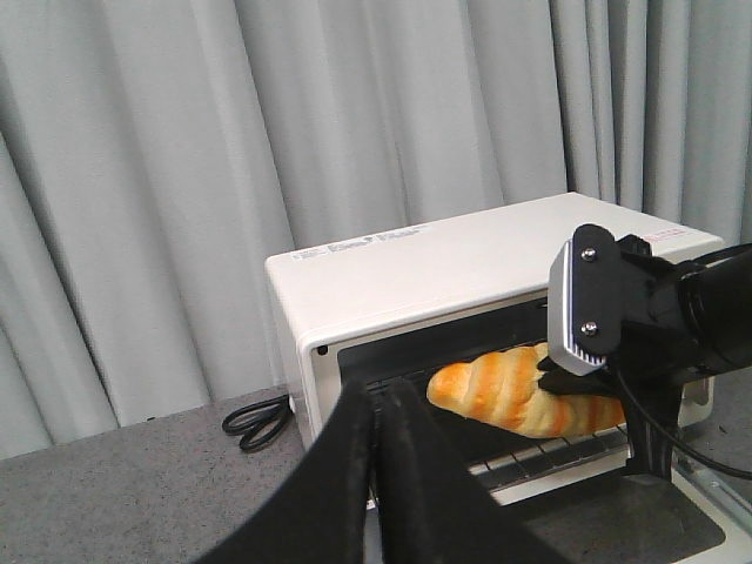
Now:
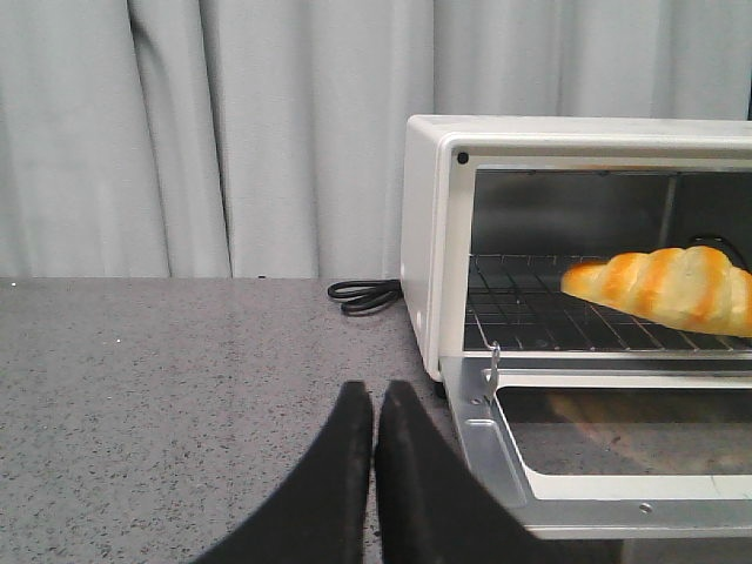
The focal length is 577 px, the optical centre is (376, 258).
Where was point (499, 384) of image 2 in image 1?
hidden
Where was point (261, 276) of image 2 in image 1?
[150, 418]
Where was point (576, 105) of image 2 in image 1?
[418, 188]
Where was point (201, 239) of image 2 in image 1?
[76, 400]
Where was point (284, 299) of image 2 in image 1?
[179, 445]
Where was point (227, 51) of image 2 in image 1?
[60, 215]
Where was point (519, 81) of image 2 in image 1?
[363, 179]
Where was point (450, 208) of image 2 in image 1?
[320, 394]
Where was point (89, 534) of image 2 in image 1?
out of view
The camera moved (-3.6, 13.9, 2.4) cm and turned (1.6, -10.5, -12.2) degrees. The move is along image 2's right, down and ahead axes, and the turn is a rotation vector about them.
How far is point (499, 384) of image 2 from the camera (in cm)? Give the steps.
Same point in image 1: hidden, so can't triangulate
Depth ≈ 39.4 cm
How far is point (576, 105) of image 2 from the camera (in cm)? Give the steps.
Same point in image 1: (418, 188)
Lens distortion: small
With the camera's turn undone = (418, 188) rotated by (-1.6, 10.5, 12.2) degrees = (539, 224)
Disparity in y = 224 - 105 = 119 px
Pixels from centre = 224 - 258 = -34 px
Depth = (focal length * move down - pixels from centre * move ahead) / disparity = (577 * 13.9 - (-34) * 2.4) / 119 = (8020.3 - (-81.6)) / 119 = 8101.9 / 119 = 68.1 cm
